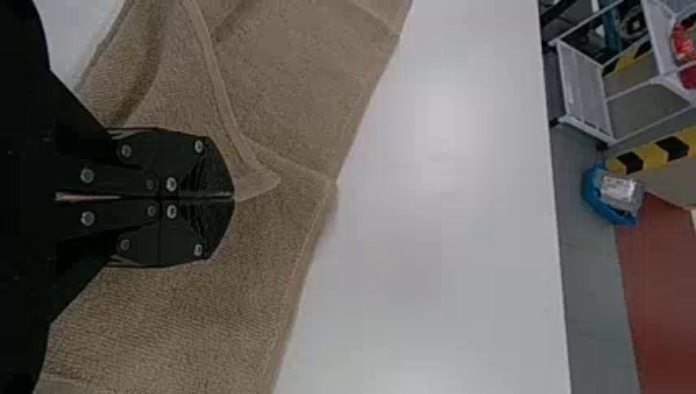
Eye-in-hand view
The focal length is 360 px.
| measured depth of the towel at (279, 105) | 29 cm |
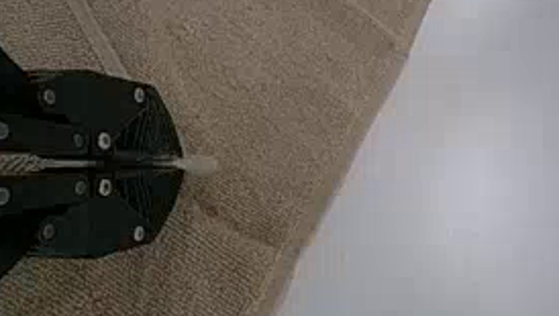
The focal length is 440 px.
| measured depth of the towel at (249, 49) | 28 cm |
